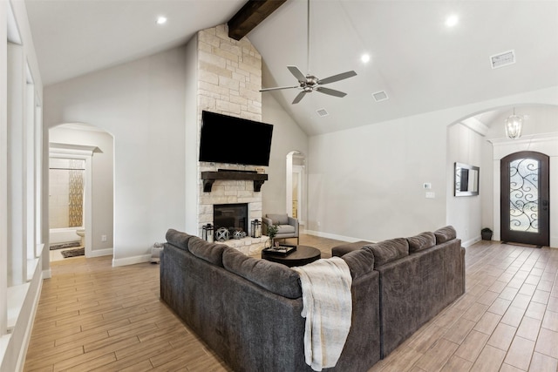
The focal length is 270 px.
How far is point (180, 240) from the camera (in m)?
2.943
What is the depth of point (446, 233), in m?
3.236
